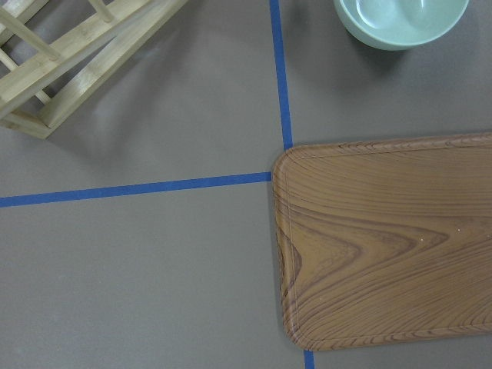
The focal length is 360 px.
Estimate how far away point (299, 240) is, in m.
0.375
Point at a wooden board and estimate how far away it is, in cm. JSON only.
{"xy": [385, 222], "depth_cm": 37.9}
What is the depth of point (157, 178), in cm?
38.4
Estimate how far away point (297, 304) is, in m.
0.374
